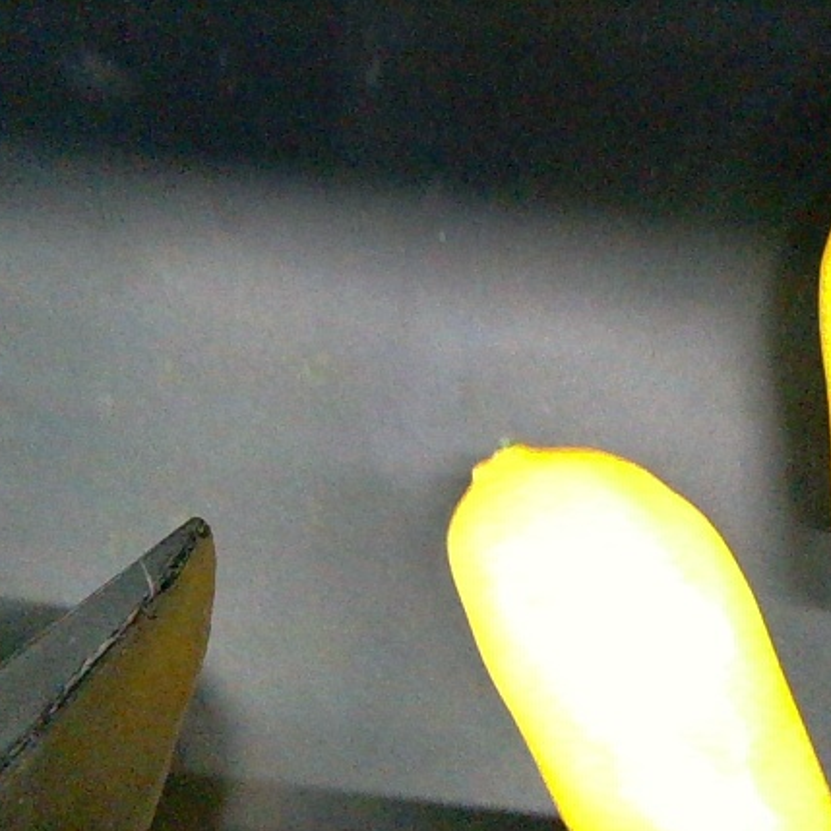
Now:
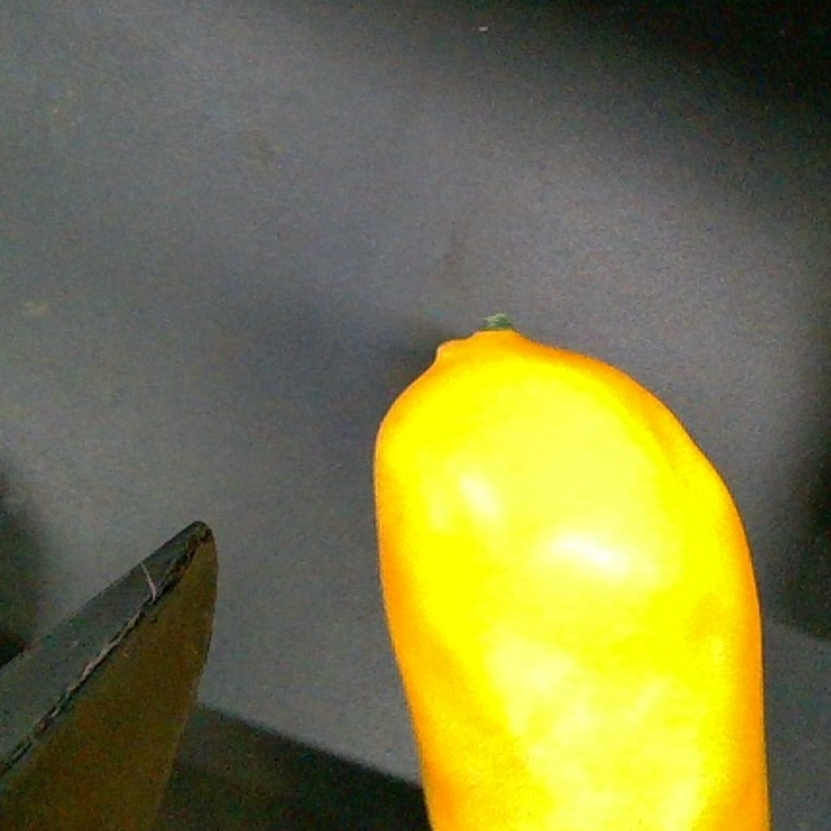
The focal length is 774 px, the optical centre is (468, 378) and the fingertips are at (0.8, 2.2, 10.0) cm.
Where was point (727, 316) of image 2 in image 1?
[677, 387]
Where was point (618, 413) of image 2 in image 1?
[618, 484]
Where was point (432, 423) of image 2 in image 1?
[485, 523]
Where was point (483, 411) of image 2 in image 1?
[516, 509]
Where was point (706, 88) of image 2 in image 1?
[613, 234]
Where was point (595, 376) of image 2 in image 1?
[593, 461]
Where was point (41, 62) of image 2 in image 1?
[142, 346]
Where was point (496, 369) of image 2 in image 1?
[519, 473]
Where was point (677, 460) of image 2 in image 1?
[668, 508]
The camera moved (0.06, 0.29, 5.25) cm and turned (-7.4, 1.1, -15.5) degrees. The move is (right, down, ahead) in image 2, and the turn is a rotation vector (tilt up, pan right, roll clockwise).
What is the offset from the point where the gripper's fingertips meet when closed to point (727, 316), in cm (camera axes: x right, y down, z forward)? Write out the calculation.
Same point in image 1: (677, 387)
Lens distortion: small
Without the rotation = (677, 387) rotated by (7.4, -1.1, 15.5) degrees = (665, 342)
Parallax in x = 665 − 727 = -62 px
Pixels from centre = 665 − 468 = 197 px
Depth = (focal length × move right − pixels from centre × move ahead) ÷ parallax = (774 × 0.06 − 197 × 5.25) ÷ (-62) = (46.44 − 1034.25) ÷ (-62) = -987.81 ÷ (-62) = 15.9 cm
Right of the camera = (x − centre x) × depth ÷ focal length = (727 − 468) × 15.9 ÷ 774 = 5.3 cm
Down from the camera = (y − centre y) × depth ÷ focal length = (316 − 378) × 15.9 ÷ 774 = -1.3 cm
Offset = (right, down, depth) − fingertips = (5.3, -1.3, 15.9) − (0.8, 2.2, 10.0) = (4.5, -3.5, 5.9) cm
If I closed now, would that point be between the fingertips? no
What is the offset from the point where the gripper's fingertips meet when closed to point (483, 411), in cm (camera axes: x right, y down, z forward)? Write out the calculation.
Same point in image 1: (516, 509)
Lens distortion: small
Without the rotation = (516, 509) rotated by (7.4, -1.1, 15.5) degrees = (478, 415)
Parallax in x = 478 − 483 = -5 px, too small to triangulate
Depth ≈ 11.0 cm
Right of the camera = (x − centre x) × depth ÷ focal length = (483 − 468) × 11.0 ÷ 774 = 0.2 cm
Down from the camera = (y − centre y) × depth ÷ focal length = (411 − 378) × 11.0 ÷ 774 = 0.5 cm
Offset = (right, down, depth) − fingertips = (0.2, 0.5, 11.0) − (0.8, 2.2, 10.0) = (-0.6, -1.7, 1.0) cm
If I closed now, would that point be between the fingertips? no
